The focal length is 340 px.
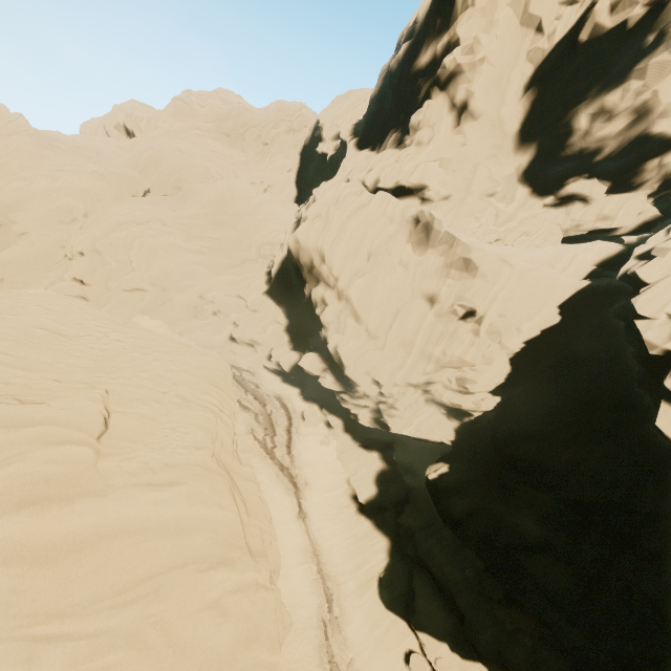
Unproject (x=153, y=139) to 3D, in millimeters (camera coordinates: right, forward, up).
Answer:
(-23670, 43656, 25443)

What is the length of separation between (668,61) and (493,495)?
89.2 ft

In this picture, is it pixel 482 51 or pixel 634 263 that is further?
pixel 482 51

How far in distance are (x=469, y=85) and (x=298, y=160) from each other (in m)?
34.0

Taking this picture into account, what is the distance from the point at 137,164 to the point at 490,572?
53630 mm

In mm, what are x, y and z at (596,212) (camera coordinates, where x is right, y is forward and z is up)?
(20263, 26094, 9581)

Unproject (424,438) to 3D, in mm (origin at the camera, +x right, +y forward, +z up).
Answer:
(5595, 21188, -6522)

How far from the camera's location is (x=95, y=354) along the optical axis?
16000mm

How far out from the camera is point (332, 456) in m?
26.5

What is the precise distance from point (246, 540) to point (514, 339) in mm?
16729

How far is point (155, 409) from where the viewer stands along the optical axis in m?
13.0

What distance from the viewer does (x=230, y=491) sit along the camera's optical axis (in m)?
12.5

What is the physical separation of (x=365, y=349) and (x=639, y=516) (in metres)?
15.0

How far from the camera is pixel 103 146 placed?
44.8m

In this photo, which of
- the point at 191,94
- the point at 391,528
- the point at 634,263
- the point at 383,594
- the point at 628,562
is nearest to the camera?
the point at 628,562

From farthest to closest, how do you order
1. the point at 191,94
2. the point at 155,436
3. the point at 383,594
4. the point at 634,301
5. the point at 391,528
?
1. the point at 191,94
2. the point at 391,528
3. the point at 383,594
4. the point at 634,301
5. the point at 155,436

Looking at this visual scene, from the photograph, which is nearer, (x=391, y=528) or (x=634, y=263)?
(x=634, y=263)

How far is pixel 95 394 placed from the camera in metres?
11.6

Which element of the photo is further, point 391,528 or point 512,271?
point 391,528

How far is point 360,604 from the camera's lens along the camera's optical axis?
63.9 ft

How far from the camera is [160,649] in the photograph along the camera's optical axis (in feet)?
28.1

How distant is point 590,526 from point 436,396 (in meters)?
9.29

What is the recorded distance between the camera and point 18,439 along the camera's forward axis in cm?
893
